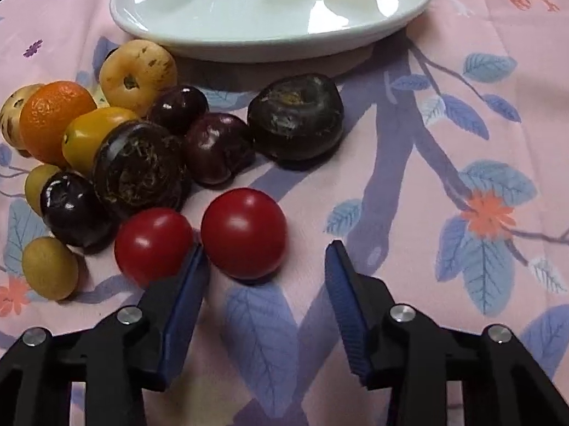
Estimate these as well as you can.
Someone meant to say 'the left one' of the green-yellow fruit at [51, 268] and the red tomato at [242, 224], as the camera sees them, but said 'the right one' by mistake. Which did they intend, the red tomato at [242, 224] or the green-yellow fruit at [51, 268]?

The green-yellow fruit

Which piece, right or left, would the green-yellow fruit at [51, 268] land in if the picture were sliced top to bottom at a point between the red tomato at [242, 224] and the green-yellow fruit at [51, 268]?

Left

